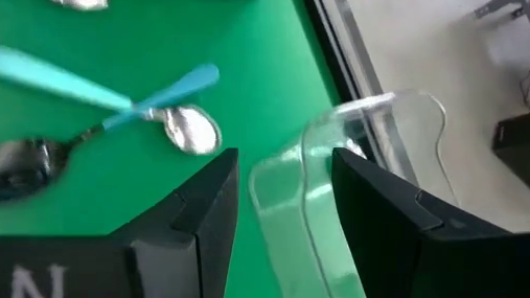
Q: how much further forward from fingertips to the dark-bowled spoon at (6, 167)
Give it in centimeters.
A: 9 cm
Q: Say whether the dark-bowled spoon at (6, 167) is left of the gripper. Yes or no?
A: Yes
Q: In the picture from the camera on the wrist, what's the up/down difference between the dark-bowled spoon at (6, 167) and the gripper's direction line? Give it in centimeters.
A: Down by 5 cm
